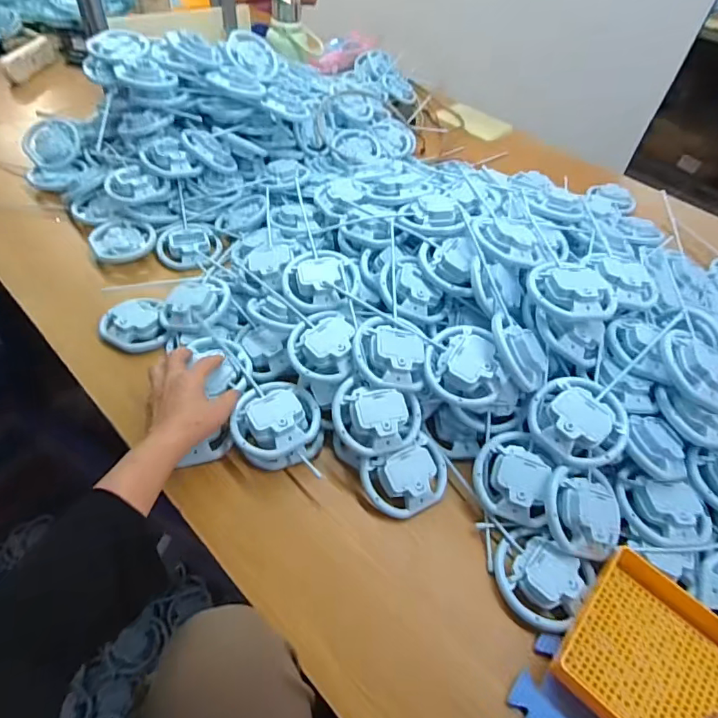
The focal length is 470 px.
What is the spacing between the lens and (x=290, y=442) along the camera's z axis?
1.774 ft

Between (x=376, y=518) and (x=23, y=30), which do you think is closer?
(x=376, y=518)

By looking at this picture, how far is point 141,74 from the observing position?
0.82 metres

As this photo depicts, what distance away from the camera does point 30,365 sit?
3.306 feet

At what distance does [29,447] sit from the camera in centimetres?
113.1

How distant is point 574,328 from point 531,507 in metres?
0.22

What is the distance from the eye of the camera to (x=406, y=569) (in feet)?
1.69

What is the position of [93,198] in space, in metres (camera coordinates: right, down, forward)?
(-0.482, -0.291, 0.855)

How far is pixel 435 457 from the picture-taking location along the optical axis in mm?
572

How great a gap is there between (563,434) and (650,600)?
0.626 ft

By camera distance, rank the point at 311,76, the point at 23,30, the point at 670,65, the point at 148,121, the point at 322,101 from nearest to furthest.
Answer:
the point at 148,121 → the point at 322,101 → the point at 311,76 → the point at 23,30 → the point at 670,65

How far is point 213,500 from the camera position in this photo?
53.2cm

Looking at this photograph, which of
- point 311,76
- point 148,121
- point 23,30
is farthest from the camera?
point 23,30

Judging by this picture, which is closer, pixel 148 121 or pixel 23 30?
pixel 148 121

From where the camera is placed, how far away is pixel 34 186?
2.926ft

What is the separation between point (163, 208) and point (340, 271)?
1.355 ft

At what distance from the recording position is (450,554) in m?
0.53

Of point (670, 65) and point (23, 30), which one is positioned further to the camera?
point (670, 65)

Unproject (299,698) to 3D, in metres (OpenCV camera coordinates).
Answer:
(-0.052, 0.296, 0.411)

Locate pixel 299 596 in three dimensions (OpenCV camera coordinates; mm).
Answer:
(-60, 242, 480)

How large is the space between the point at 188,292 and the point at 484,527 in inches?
19.63

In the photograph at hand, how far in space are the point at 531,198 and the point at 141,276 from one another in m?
0.66

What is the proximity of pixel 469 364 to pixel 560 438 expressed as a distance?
0.13 meters
